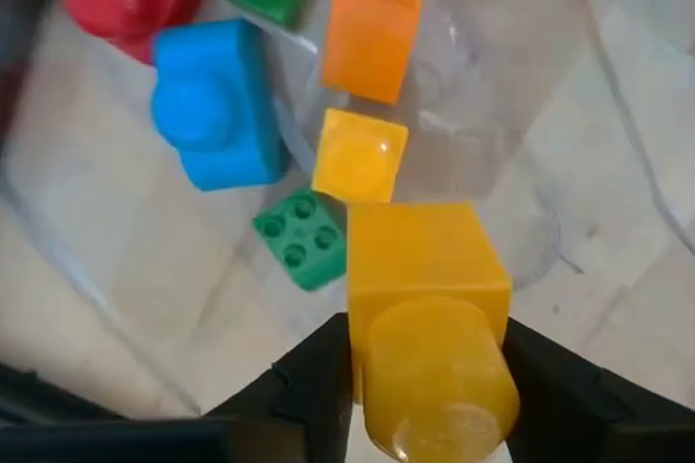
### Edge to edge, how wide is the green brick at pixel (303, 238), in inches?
1.2

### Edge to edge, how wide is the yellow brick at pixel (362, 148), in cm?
2.9

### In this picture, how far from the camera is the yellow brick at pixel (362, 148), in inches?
6.2

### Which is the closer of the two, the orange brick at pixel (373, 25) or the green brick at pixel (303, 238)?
orange brick

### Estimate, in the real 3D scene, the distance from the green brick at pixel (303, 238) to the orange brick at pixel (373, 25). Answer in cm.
8.4

